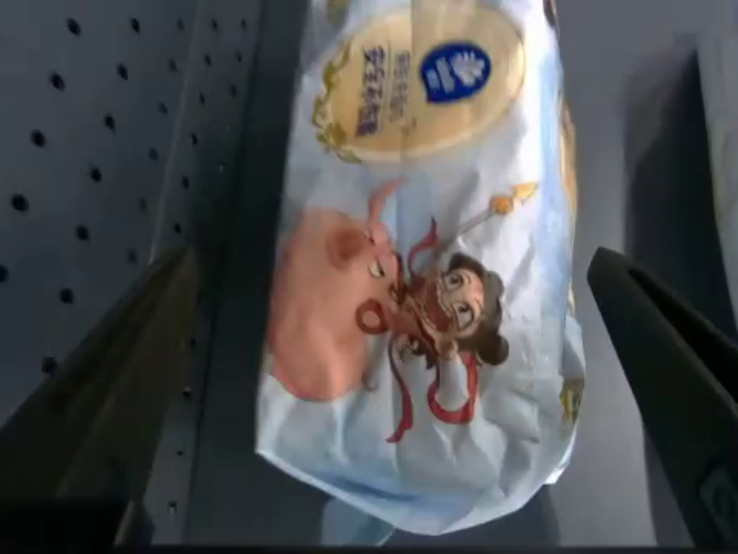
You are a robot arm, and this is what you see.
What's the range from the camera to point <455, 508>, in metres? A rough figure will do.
0.11 m.
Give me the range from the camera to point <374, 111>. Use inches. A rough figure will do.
Around 6 in.
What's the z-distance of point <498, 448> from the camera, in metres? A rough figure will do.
The depth is 0.10 m.
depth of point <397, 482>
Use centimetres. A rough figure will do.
I'd estimate 11 cm.
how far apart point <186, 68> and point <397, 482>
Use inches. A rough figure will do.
Approximately 10 in.
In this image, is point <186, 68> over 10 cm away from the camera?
yes
